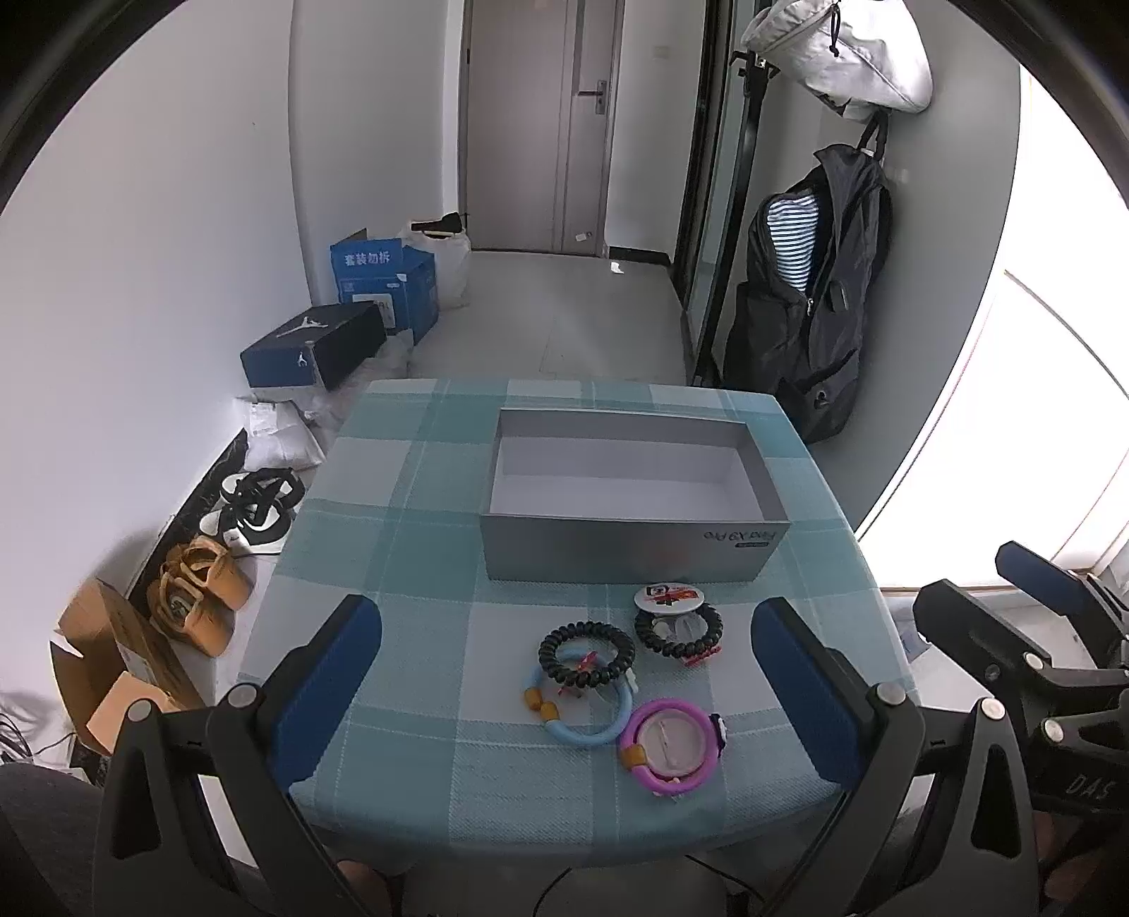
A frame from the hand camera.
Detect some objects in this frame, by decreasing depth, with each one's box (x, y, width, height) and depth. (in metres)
1. white bag: [399, 224, 72, 86], 1.425 m
2. blue cardboard box: [330, 233, 108, 111], 1.204 m
3. white bag: [243, 402, 82, 69], 0.880 m
4. blue cardboard box: [241, 302, 145, 88], 0.860 m
5. black and white sandal: [220, 468, 86, 42], 0.766 m
6. black and white sandal: [199, 491, 92, 66], 0.691 m
7. tan shoe: [167, 535, 86, 75], 0.607 m
8. black backpack: [723, 111, 169, 332], 0.502 m
9. gray open box: [481, 408, 309, 175], 0.322 m
10. black coiled hair tie: [634, 604, 89, 55], 0.243 m
11. black coiled hair tie: [538, 621, 98, 67], 0.205 m
12. light blue hair tie: [524, 648, 109, 100], 0.202 m
13. purple hair tie: [618, 698, 106, 98], 0.185 m

